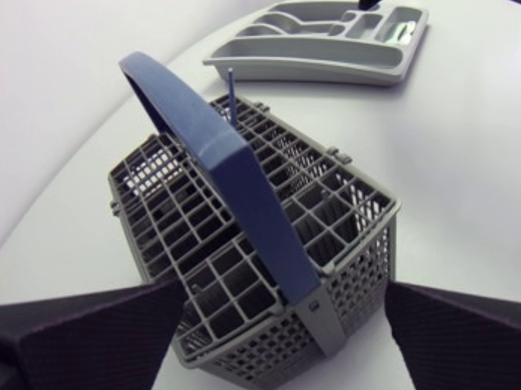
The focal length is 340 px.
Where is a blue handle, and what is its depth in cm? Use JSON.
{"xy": [185, 119], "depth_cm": 12.1}
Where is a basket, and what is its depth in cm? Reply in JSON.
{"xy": [265, 225], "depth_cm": 13.0}
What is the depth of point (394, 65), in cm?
48.7
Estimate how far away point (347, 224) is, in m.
0.189
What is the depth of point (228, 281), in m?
0.185
